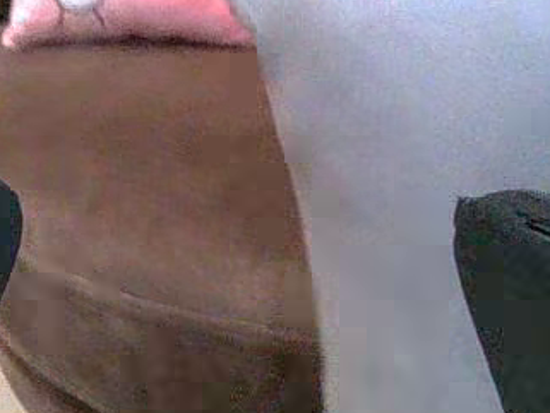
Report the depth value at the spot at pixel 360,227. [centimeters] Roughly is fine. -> It's 27 centimeters away.
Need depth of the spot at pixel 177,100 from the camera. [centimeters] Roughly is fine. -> Close to 51 centimeters.
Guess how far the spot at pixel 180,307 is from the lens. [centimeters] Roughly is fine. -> Estimated at 41 centimeters.
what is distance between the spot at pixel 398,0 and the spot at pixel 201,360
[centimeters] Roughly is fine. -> Somewhere around 25 centimeters.
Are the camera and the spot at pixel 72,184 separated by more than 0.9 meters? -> Nope.
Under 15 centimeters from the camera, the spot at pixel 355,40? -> Nope.
